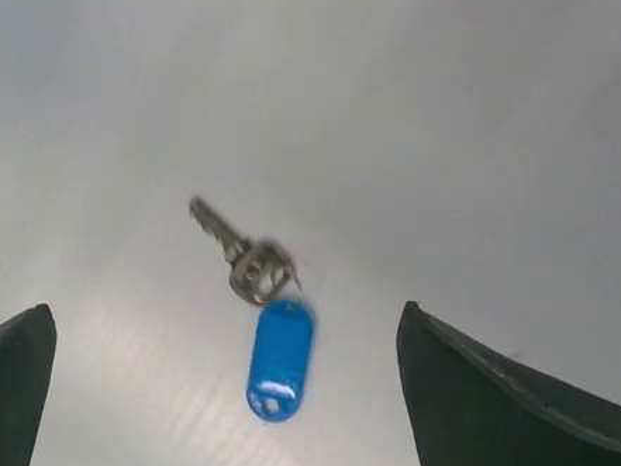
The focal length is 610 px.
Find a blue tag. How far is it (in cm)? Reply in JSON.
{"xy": [280, 354], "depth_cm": 23.5}
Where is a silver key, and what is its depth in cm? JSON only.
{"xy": [261, 261], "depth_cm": 24.3}
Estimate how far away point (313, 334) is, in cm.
23.8
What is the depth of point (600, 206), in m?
0.206
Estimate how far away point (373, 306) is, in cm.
23.0
